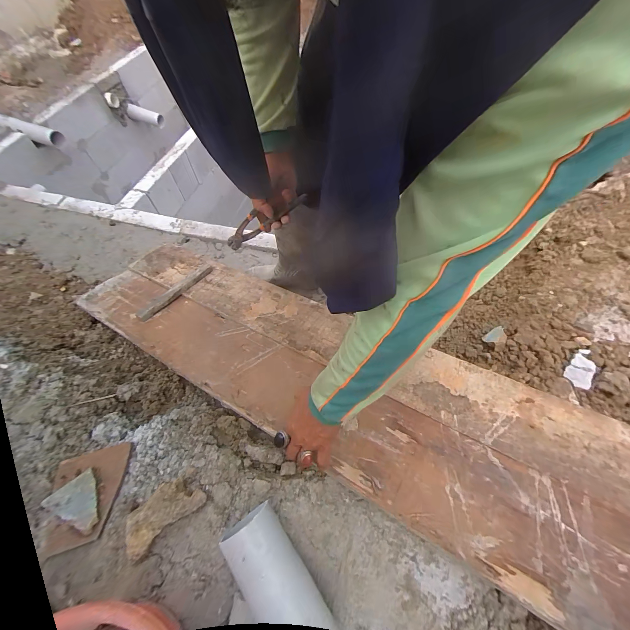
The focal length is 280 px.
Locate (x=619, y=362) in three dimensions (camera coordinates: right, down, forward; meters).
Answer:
(0.701, 0.110, 0.634)

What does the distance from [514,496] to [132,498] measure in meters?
0.675

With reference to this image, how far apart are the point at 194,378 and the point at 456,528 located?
23.43 inches

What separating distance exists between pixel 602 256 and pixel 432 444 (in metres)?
0.791

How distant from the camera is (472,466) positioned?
1.650 ft

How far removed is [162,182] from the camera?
136.7 centimetres

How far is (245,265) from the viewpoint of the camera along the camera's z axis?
1.042m

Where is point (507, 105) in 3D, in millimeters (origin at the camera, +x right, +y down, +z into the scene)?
(85, -92, 121)

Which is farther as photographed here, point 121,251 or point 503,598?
point 121,251

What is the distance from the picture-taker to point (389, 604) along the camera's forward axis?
42.6 centimetres

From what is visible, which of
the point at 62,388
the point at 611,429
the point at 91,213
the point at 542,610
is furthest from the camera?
the point at 91,213

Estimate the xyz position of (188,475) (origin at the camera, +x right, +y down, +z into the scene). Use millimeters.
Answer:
(-239, 302, 518)

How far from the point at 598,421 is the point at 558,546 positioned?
27.1cm

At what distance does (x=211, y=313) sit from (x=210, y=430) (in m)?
0.376

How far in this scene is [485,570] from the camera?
1.338 ft

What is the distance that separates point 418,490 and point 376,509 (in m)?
0.089

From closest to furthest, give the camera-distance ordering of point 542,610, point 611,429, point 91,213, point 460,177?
point 460,177 < point 542,610 < point 611,429 < point 91,213

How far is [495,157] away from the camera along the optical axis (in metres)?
0.146

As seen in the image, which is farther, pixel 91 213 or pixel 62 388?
pixel 91 213

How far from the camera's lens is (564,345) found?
671 mm

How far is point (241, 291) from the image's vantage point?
881 mm

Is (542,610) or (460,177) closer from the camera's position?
(460,177)

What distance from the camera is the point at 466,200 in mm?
173
